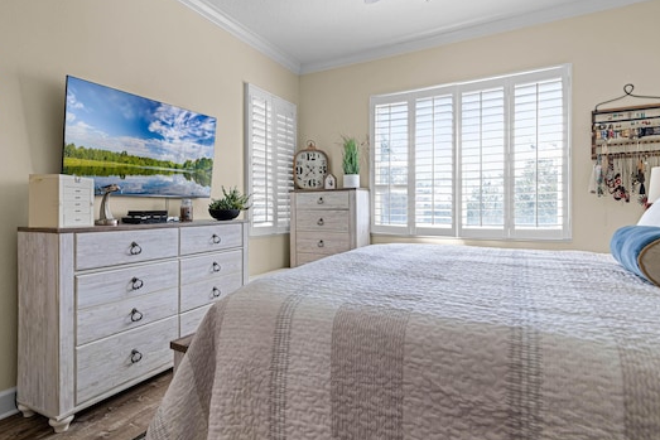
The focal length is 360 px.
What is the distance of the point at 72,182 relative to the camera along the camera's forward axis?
177 centimetres

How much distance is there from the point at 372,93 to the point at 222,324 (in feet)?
11.7

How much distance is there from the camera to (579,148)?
3206 mm

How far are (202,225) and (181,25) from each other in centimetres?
170

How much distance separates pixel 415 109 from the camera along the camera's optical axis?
12.6ft

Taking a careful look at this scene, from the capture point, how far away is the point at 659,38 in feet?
9.70

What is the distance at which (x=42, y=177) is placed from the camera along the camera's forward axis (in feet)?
5.65

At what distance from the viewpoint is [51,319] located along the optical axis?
167 cm

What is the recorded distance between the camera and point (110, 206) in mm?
2305

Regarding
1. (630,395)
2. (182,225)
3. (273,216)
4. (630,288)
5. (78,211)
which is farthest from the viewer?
(273,216)

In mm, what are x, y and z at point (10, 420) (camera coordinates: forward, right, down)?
(1785, -1620, 1016)

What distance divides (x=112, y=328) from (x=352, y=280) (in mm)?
1441

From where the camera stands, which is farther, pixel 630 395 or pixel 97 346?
pixel 97 346

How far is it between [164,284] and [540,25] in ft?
12.4

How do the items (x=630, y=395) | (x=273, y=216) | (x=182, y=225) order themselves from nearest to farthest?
(x=630, y=395) < (x=182, y=225) < (x=273, y=216)

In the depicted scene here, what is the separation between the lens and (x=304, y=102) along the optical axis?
14.6 ft

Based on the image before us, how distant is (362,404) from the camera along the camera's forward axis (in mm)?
834

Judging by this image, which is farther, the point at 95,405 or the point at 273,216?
the point at 273,216

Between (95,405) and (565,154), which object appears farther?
(565,154)

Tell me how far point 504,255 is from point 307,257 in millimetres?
2306

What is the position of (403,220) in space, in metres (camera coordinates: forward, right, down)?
(3.93, 0.77, 0.00)

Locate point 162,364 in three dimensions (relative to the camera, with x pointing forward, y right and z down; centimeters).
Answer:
(220, -103, 89)

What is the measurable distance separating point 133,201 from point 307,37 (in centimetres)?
243
